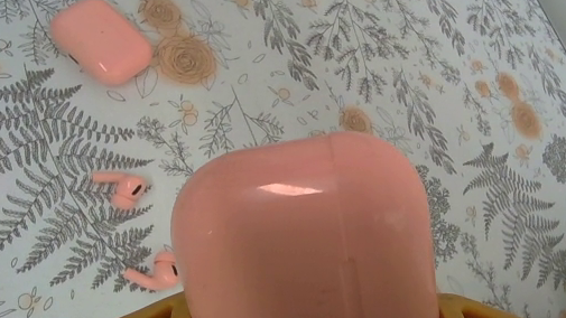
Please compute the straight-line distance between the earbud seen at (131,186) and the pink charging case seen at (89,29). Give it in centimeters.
10.7 cm

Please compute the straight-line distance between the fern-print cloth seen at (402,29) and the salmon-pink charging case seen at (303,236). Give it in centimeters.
39.6 cm

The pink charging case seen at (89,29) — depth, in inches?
11.1 in

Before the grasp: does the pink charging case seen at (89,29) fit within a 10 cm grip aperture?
yep

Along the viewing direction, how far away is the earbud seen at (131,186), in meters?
0.266 m

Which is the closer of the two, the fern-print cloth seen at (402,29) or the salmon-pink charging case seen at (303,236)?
the salmon-pink charging case

